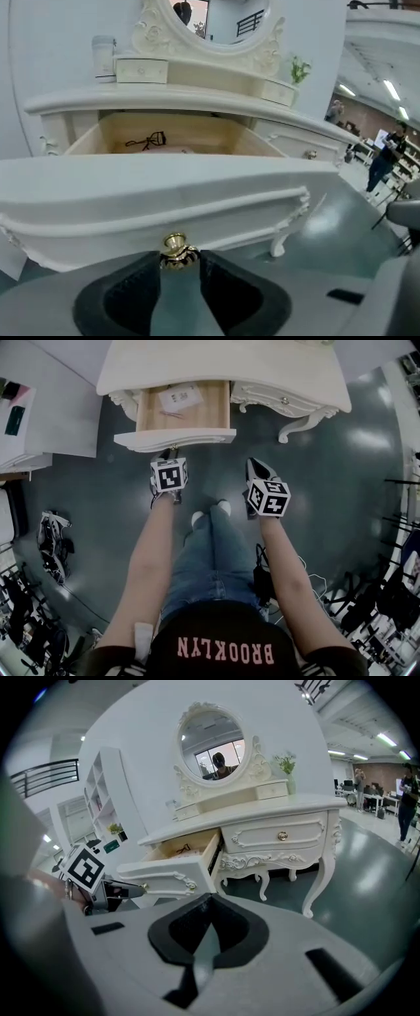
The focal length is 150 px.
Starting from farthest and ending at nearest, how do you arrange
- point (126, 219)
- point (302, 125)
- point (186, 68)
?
1. point (186, 68)
2. point (302, 125)
3. point (126, 219)

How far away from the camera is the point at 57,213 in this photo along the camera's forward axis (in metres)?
0.064

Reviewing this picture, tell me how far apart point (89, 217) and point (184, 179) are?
2.75 inches

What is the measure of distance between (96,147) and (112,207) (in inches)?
7.61

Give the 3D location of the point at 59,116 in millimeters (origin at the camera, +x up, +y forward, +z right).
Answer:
(103, 182, -269)

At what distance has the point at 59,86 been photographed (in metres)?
0.397

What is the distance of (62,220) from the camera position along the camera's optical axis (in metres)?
0.067

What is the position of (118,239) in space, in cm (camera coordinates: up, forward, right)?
(-5.3, 8.8, -6.5)

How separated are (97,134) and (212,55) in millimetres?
561

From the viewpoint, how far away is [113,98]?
18.8 centimetres

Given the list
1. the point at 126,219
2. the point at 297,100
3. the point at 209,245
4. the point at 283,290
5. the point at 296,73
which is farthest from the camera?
the point at 297,100

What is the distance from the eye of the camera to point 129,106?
20.6 cm

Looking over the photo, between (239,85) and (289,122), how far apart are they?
1.204 feet

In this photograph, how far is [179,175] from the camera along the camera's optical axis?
0.093 m

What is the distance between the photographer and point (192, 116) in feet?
1.109

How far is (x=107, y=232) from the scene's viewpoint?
81 millimetres

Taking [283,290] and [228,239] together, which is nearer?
[283,290]

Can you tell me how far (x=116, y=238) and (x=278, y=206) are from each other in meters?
0.142

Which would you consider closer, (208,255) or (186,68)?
(208,255)

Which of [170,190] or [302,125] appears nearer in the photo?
[170,190]

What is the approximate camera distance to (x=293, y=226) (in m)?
0.160

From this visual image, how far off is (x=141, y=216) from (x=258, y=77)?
64.5 centimetres

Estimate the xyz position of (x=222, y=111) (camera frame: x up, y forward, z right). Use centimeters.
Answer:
(10.7, 27.9, 2.6)
